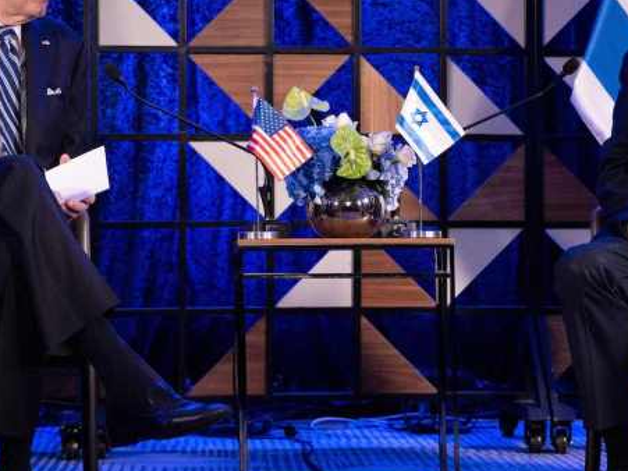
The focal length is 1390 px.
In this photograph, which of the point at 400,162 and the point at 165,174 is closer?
the point at 400,162

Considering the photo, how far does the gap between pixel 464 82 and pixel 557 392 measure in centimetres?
121

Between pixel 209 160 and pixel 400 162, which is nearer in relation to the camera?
pixel 400 162

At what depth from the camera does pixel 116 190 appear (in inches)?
204

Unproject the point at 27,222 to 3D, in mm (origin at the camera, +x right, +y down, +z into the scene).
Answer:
(-623, -29, 3034)

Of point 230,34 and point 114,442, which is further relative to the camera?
point 230,34

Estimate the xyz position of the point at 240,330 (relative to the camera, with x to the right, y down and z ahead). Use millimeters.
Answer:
(-191, 247, 3618)

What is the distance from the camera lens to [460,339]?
5.27 metres

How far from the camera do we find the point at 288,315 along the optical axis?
5.26m

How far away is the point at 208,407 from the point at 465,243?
2408mm

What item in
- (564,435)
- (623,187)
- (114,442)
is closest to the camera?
(114,442)

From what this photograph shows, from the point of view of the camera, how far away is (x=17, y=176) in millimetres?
3071

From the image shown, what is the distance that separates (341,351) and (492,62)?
1.24 m

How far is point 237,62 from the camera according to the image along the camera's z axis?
17.0 ft

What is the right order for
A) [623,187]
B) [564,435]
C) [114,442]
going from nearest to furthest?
[114,442]
[623,187]
[564,435]

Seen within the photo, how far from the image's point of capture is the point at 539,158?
5.23m

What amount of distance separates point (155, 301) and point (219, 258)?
0.94 feet

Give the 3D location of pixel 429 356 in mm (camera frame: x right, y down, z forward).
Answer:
(437, 455, 5250)

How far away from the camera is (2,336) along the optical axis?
305cm

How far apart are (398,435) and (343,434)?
207mm

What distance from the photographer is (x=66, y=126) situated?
3.79 m

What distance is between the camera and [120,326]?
5.19m

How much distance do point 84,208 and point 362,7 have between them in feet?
6.60
